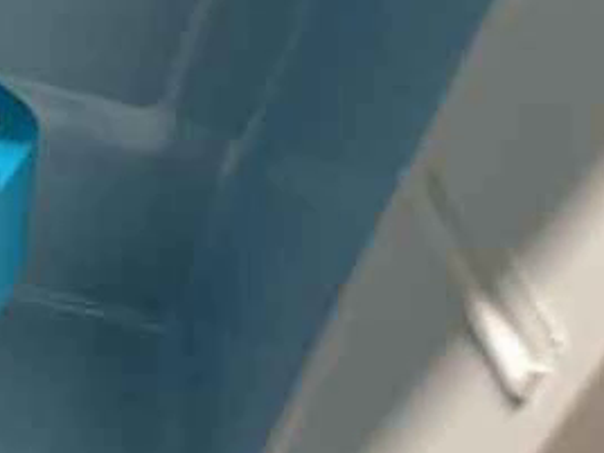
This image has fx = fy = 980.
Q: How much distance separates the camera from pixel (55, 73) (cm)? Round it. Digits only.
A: 33
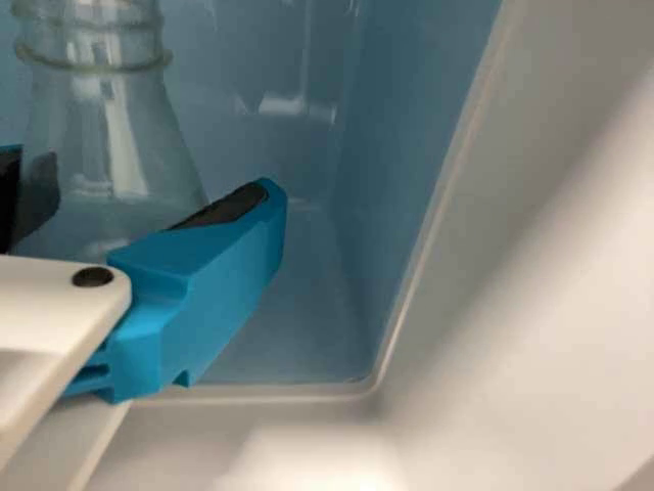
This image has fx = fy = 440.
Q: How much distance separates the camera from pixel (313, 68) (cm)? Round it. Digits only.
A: 21
